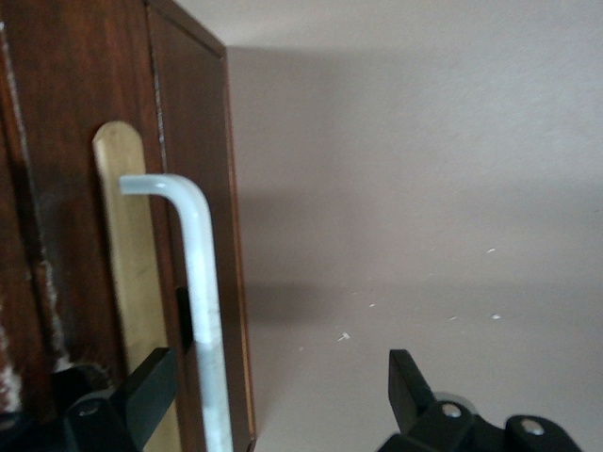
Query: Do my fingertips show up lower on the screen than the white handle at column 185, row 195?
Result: yep
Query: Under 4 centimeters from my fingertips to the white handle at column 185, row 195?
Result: nope
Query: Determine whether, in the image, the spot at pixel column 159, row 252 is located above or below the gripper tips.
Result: above
